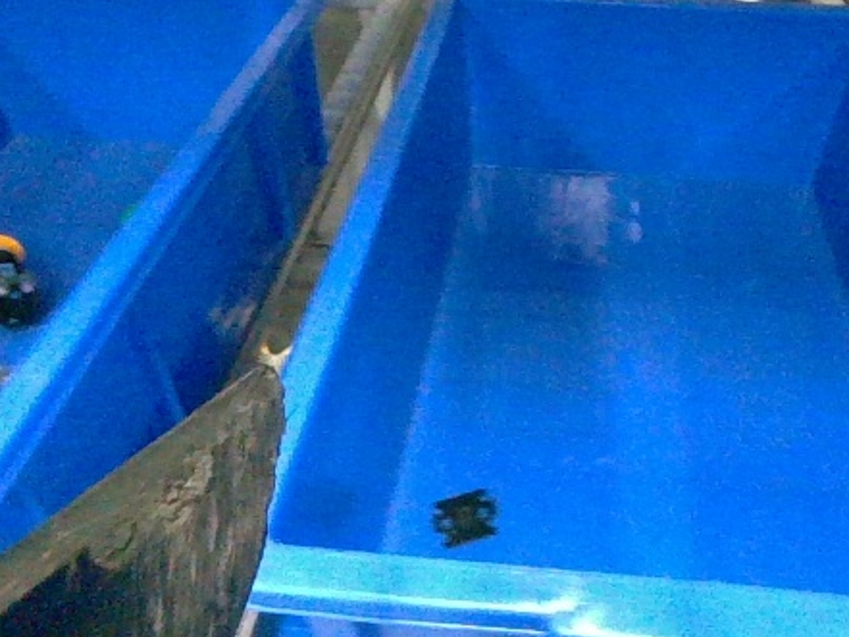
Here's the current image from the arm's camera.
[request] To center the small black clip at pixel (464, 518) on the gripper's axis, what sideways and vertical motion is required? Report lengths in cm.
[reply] left 4.1 cm, down 30.3 cm
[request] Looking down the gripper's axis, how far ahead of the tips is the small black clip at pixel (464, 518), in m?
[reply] 0.226 m
